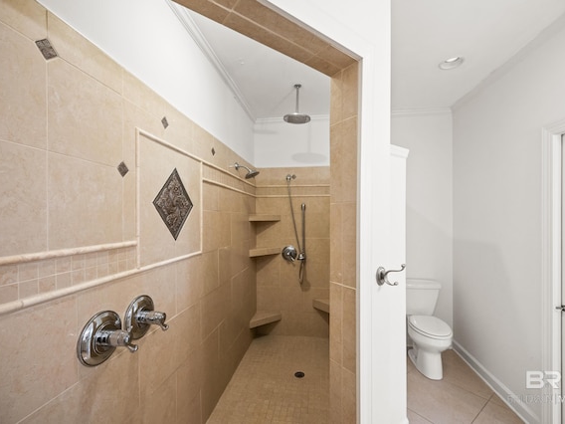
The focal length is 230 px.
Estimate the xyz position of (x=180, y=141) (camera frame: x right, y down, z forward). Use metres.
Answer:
(-0.55, -0.38, 1.28)

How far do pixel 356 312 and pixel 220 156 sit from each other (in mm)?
1441

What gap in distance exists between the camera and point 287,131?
9.23 ft

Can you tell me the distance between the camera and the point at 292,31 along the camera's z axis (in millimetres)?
787

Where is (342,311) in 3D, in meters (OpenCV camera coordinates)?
(0.27, 0.44, 1.02)

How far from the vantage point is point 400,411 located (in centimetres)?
131

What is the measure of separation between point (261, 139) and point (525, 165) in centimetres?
242

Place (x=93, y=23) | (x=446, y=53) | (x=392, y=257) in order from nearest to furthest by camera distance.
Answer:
(x=93, y=23), (x=392, y=257), (x=446, y=53)

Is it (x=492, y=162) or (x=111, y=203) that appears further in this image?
(x=492, y=162)

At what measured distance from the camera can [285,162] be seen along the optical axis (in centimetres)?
282

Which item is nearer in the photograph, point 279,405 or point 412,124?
point 279,405

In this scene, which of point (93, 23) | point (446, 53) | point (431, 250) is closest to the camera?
point (93, 23)

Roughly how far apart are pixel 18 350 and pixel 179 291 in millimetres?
685

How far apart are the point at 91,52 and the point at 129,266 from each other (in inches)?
30.0

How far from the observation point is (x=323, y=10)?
80 cm

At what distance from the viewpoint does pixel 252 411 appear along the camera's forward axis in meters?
1.66

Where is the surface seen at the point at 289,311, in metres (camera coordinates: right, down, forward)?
(0.09, 1.18, 2.76)

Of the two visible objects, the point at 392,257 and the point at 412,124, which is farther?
the point at 412,124

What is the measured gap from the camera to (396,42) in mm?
1614

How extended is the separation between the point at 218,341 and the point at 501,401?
2160 millimetres

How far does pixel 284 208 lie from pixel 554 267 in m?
2.21

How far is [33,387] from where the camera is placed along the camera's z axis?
2.07 feet

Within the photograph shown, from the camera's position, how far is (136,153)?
978mm
